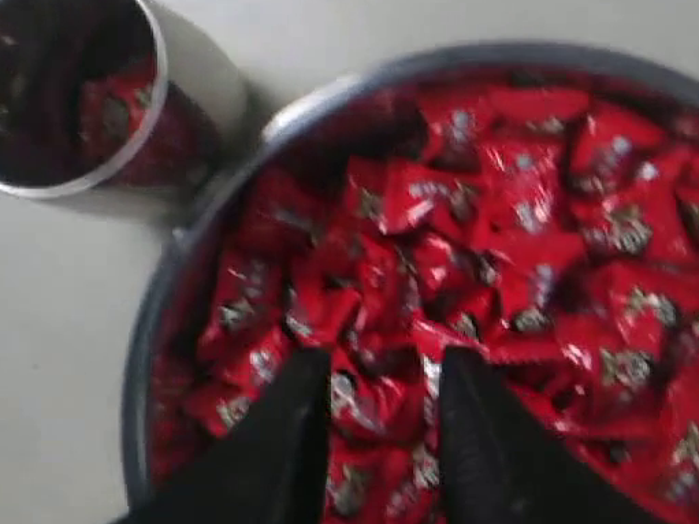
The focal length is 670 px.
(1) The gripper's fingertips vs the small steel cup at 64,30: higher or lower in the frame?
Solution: In the frame, the gripper's fingertips appear lower than the small steel cup at 64,30.
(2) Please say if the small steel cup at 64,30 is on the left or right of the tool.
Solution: That's left.
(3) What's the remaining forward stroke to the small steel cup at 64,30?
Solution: About 11.5 centimetres along the axis.
